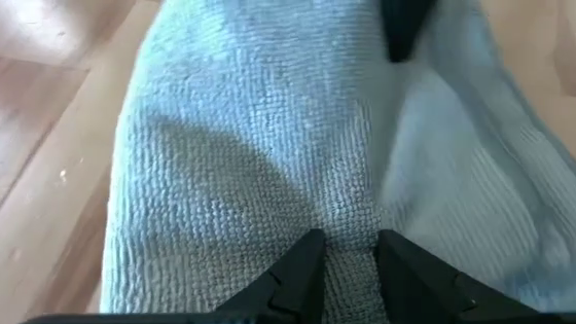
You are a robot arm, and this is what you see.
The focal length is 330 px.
From the tips of the fingers, how far is it to the grey cloth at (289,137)? A rough figure will do. Spell it out. Answer: two inches
